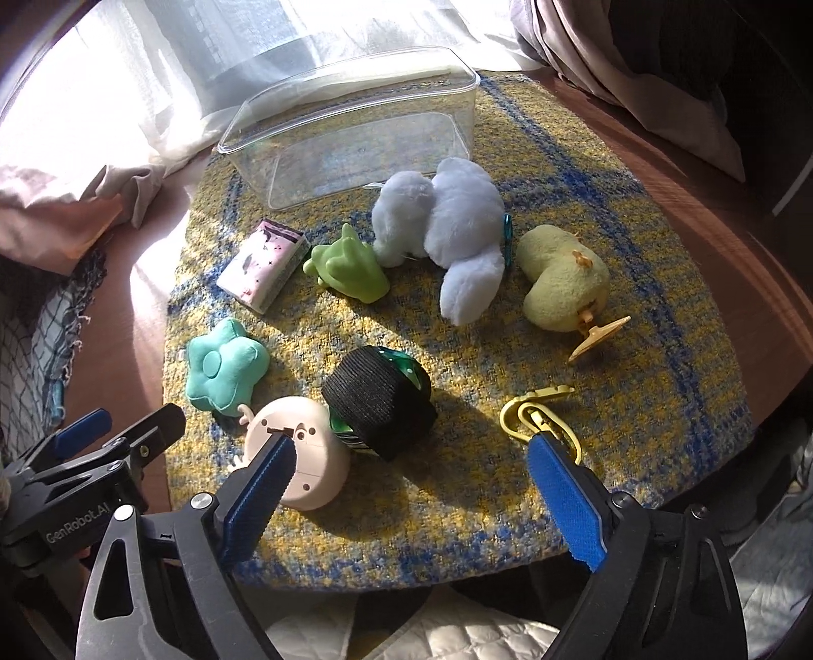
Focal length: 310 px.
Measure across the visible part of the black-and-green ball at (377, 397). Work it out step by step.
Physical span ≈ 6.0 cm
Edges: (339, 363), (422, 438)
Span in pixels = √((422 - 339)² + (438 - 363)²) = 112 px
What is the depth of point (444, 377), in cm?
19.8
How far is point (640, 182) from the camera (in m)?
0.222
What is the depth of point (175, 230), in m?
0.295
